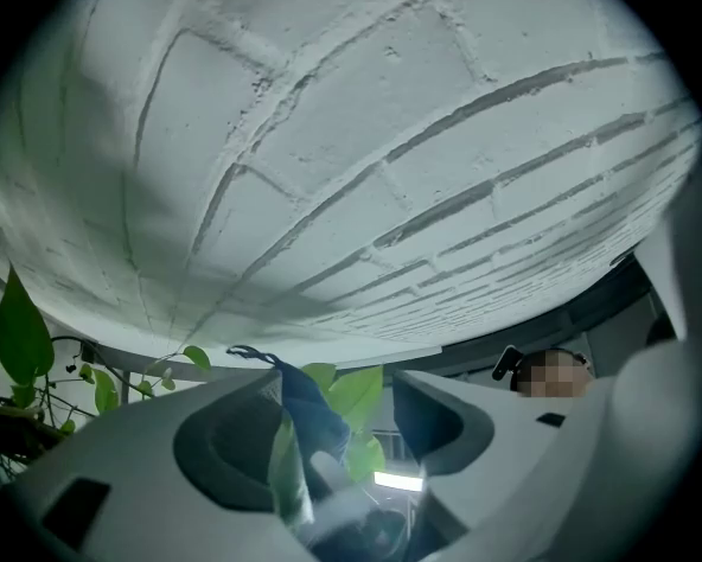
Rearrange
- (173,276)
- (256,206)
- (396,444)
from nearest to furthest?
(256,206) < (173,276) < (396,444)

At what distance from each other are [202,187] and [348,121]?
0.340 feet

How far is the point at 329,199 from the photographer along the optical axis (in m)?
0.12

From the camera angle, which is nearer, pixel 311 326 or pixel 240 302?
pixel 240 302

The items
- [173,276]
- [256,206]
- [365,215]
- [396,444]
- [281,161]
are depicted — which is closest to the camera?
[281,161]

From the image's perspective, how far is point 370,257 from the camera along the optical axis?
19.5cm

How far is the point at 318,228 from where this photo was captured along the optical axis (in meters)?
0.15

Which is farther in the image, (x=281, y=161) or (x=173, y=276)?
(x=173, y=276)

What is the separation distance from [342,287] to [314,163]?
0.573 feet

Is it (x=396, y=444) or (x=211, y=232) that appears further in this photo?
(x=396, y=444)

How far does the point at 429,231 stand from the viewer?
0.17m

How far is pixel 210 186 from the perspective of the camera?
0.306ft

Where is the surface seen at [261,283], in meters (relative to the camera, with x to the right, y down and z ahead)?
(-0.115, 0.004, 0.214)

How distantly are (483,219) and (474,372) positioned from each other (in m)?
2.13

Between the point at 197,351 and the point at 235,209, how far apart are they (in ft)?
1.78

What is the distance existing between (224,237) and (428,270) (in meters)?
0.24

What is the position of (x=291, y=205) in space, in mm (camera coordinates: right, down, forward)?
(-44, -56, 123)

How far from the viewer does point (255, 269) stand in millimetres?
185

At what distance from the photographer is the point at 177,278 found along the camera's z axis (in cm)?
17.1

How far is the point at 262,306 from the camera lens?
27.9 centimetres

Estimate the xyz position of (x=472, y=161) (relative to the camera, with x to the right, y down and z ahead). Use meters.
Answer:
(0.088, -0.086, 0.102)

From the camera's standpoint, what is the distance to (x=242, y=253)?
0.519 ft

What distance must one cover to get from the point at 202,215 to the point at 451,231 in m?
0.23
